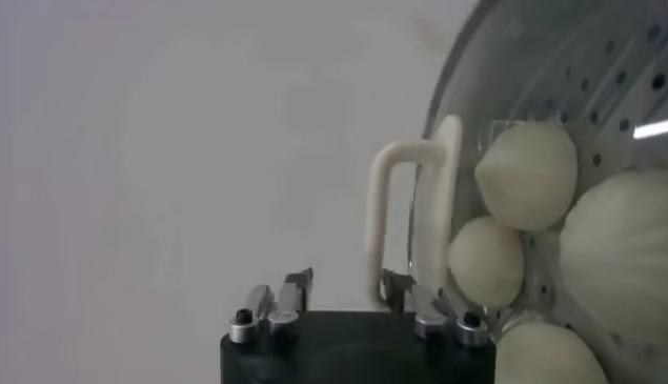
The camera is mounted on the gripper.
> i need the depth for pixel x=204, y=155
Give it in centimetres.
It's about 54.4 centimetres away.
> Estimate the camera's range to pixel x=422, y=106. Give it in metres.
Maybe 0.568 metres.
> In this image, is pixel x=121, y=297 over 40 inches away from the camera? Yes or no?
No
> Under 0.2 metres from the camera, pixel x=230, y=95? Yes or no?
No
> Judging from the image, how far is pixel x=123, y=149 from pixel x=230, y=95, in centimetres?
~18.7 centimetres
